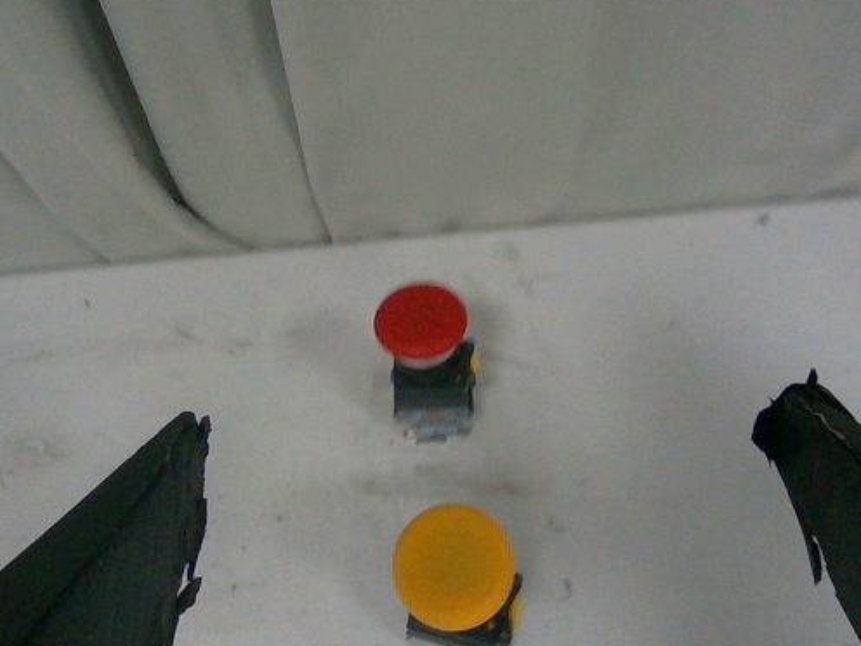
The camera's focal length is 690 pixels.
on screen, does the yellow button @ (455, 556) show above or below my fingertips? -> The yellow button @ (455, 556) appears below the fingertips in the image.
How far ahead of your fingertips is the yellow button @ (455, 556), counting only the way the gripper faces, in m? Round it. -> It's 0.06 m.
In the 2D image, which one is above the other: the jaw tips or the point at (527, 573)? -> The jaw tips appear above the point at (527, 573) in the 2D image.
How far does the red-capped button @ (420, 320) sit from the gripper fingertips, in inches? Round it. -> I estimate 7 in.
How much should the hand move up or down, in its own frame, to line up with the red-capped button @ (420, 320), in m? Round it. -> It's 0.09 m down.
